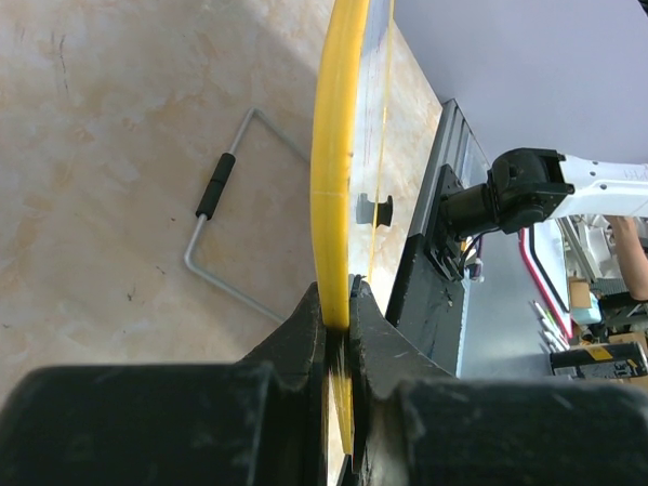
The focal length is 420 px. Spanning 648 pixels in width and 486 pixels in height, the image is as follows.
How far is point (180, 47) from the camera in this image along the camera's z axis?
0.960ft

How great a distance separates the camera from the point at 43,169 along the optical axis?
20.4 cm

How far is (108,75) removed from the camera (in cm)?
24.4

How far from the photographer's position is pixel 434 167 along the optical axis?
0.593 metres

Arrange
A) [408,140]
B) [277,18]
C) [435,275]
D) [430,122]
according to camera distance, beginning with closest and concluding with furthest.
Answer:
[277,18] < [435,275] < [408,140] < [430,122]

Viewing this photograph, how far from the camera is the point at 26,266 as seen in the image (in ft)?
0.615

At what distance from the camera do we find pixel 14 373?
17.5 cm

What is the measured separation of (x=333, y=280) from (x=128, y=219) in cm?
17.6

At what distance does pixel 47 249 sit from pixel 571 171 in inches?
19.89

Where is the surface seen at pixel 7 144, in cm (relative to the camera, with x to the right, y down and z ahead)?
(-14.5, -4.5, 19.5)

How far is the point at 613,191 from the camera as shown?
0.465 m

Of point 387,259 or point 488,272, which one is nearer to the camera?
point 387,259

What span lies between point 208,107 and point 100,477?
0.976ft

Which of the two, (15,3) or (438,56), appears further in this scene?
(438,56)

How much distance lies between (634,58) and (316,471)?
82.5 cm

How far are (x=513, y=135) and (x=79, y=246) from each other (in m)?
0.774

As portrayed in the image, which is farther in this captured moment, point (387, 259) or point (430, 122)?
point (430, 122)

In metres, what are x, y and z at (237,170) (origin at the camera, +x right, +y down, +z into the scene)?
(-0.062, -0.052, 0.303)

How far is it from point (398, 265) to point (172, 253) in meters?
0.266

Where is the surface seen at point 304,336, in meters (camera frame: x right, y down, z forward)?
(-0.004, 0.020, 0.094)

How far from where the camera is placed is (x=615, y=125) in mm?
719

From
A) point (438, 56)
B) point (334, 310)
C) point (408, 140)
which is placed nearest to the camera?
point (334, 310)

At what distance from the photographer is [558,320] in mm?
900
